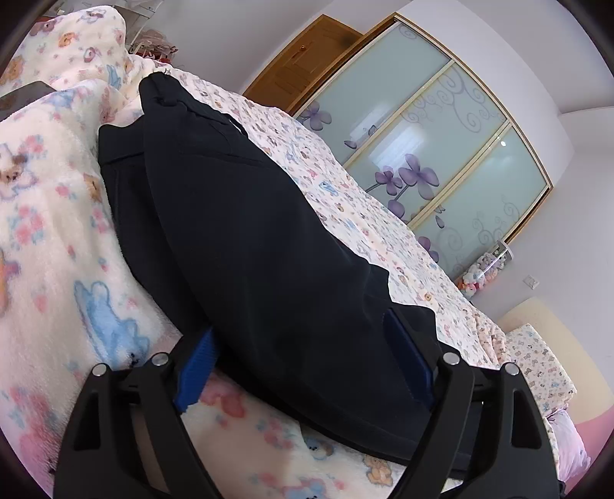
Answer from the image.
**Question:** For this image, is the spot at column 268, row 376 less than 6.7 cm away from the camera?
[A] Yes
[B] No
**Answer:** B

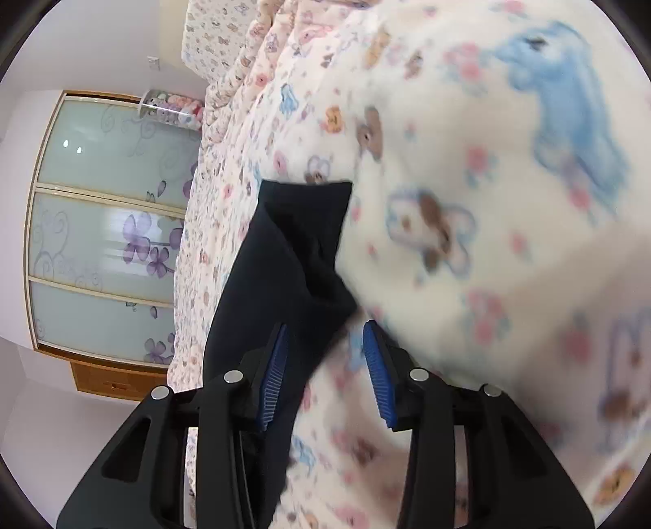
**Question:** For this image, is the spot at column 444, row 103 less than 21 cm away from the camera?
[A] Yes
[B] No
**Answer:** A

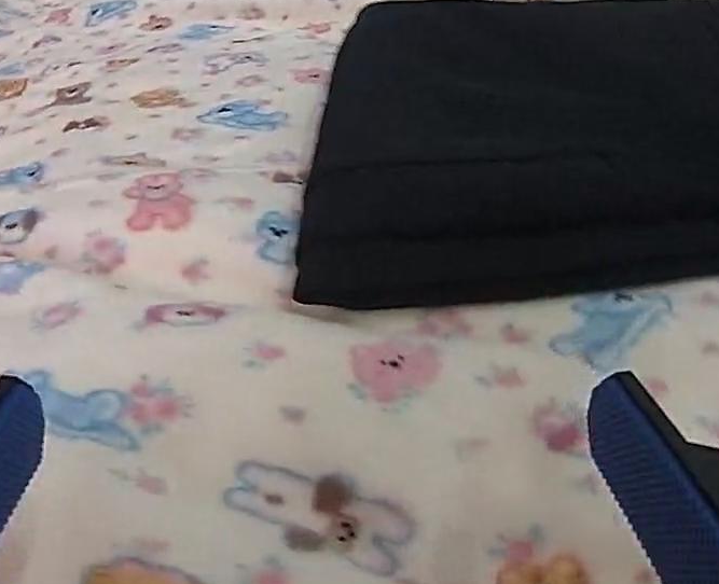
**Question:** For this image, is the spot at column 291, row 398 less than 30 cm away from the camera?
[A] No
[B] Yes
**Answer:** B

